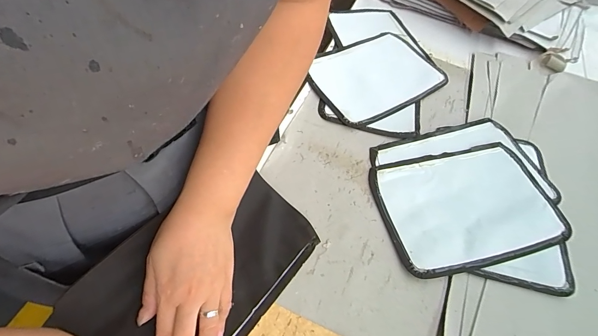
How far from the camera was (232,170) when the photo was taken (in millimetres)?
267

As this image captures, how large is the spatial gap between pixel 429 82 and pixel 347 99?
0.149 meters

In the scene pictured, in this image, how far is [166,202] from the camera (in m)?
0.294

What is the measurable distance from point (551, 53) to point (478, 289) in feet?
1.513

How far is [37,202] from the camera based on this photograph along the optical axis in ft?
0.783

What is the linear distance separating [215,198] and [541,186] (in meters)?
0.411

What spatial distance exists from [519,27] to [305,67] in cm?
51.7

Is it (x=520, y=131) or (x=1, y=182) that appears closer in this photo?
(x=1, y=182)

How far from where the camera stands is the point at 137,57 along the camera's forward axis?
0.123 metres

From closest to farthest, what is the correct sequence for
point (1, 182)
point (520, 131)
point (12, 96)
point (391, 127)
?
point (12, 96) → point (1, 182) → point (391, 127) → point (520, 131)

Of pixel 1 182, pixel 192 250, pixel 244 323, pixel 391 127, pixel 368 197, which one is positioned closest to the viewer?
pixel 1 182

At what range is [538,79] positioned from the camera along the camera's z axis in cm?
53.3

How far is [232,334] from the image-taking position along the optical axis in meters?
0.301

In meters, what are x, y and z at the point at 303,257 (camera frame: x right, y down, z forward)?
(0.005, 0.098, 0.349)

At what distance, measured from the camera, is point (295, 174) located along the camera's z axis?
40.6 cm

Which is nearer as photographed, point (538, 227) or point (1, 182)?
point (1, 182)

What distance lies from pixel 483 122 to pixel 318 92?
0.811 feet

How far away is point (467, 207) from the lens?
391mm

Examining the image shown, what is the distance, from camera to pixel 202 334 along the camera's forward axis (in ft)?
0.892

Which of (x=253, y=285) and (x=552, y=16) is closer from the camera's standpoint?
(x=253, y=285)

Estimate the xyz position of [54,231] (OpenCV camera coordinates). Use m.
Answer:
(-0.198, 0.051, 0.256)

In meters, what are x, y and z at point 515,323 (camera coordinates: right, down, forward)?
(0.219, 0.157, 0.322)
